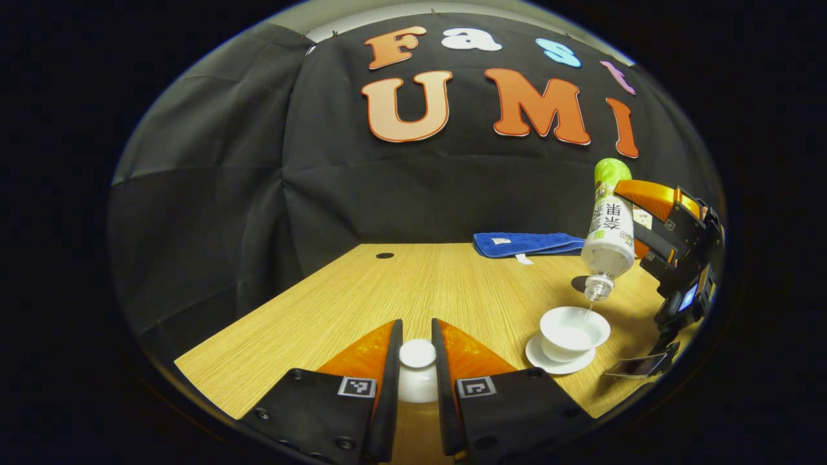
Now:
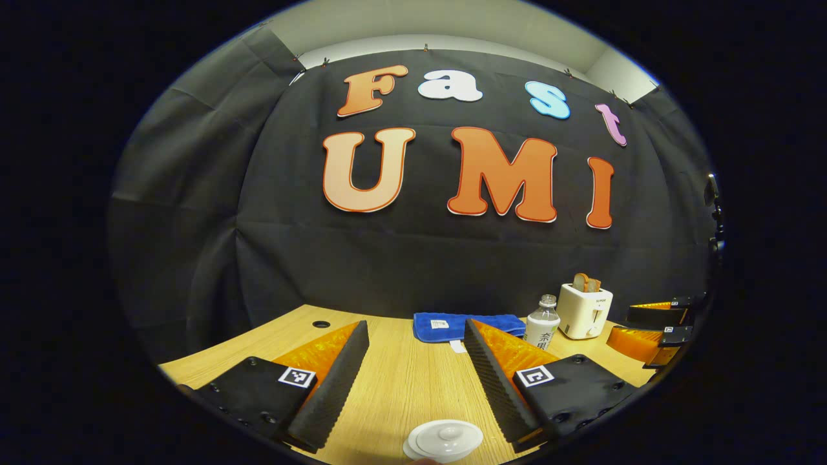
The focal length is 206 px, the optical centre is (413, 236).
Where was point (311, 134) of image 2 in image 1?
[345, 87]
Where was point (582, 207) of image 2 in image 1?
[610, 136]
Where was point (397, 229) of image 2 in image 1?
[450, 155]
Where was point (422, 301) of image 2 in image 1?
[478, 223]
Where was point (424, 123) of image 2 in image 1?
[457, 67]
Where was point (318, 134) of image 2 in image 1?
[352, 86]
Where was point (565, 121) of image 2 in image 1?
[578, 69]
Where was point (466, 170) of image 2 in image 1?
[505, 100]
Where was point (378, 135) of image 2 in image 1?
[417, 78]
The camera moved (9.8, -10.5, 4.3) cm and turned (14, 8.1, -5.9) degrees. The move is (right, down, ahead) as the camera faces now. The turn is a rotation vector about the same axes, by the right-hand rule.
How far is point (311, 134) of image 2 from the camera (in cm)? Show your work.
Same point in image 1: (345, 87)
Lens distortion: too large to triangulate
Depth: about 59.9 cm
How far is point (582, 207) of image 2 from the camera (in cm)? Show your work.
Same point in image 1: (610, 136)
Lens distortion: too large to triangulate
Depth: about 51.5 cm
